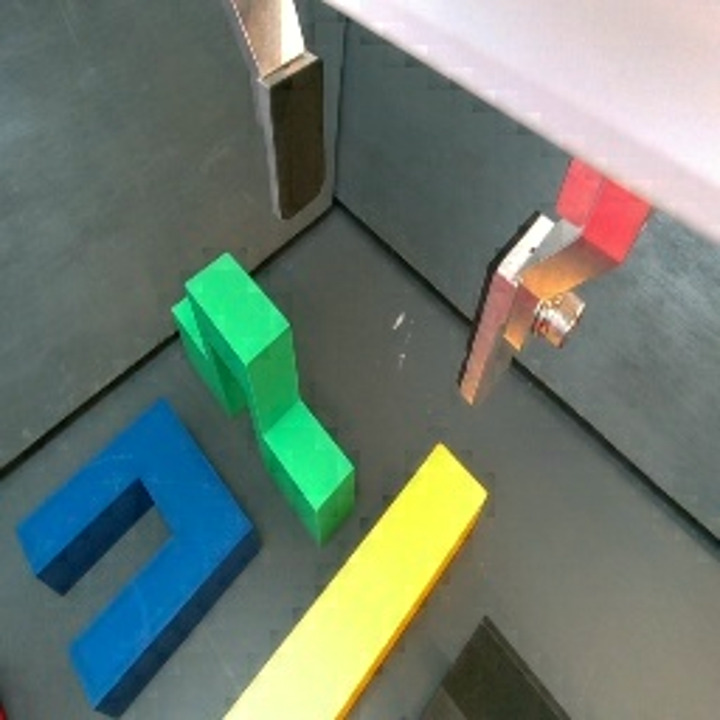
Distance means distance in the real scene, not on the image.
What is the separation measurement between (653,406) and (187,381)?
0.34 m

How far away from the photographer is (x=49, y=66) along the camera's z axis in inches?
11.80

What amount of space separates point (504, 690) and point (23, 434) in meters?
0.33

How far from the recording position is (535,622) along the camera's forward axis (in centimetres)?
26.3

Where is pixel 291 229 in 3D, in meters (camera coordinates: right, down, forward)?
(-0.056, -0.092, 0.406)

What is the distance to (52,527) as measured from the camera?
257 millimetres

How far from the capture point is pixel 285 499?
0.977 feet

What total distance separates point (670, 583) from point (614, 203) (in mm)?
265

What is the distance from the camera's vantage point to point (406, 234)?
1.290 ft

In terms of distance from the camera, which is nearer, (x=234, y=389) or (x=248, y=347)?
(x=248, y=347)

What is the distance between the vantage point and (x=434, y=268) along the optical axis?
14.99 inches

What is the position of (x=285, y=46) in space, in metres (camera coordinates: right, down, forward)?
(-0.022, -0.080, 0.146)

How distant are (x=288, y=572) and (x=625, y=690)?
20.1cm

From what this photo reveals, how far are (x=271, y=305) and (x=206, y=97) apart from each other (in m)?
0.19

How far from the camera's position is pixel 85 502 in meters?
0.27

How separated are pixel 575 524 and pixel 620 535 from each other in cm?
2.9

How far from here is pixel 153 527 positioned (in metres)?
0.29

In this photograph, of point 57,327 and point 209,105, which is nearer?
point 57,327

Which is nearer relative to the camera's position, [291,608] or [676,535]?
[291,608]

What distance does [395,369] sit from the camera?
0.35 m

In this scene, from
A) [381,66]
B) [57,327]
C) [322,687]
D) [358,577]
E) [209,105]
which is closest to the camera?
[322,687]

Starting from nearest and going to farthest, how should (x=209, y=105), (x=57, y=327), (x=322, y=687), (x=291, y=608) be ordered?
(x=322, y=687) < (x=291, y=608) < (x=57, y=327) < (x=209, y=105)

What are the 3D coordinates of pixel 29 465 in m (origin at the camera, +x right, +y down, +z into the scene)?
(-0.228, 0.054, 0.308)
